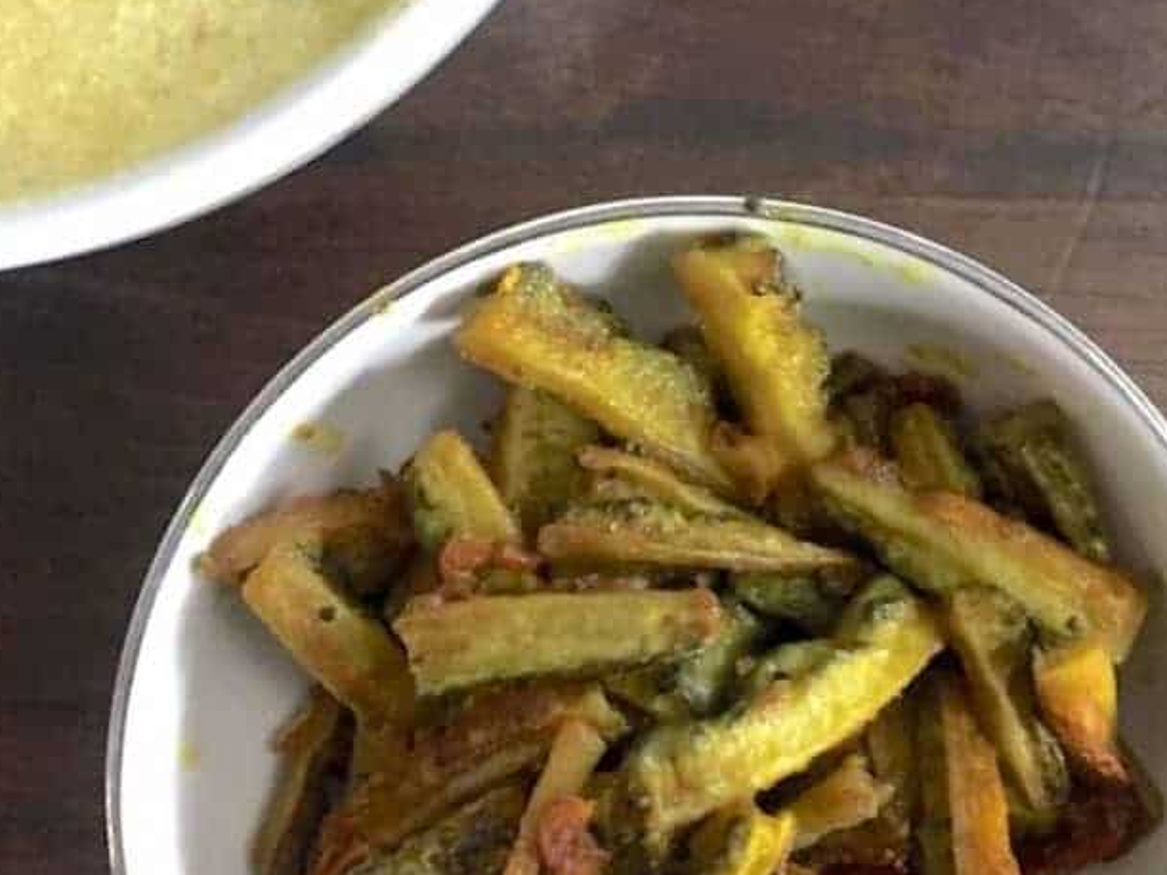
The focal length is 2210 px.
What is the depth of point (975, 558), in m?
0.27
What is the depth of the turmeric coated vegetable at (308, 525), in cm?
27.8
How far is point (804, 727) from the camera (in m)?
0.26
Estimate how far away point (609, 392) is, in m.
0.27
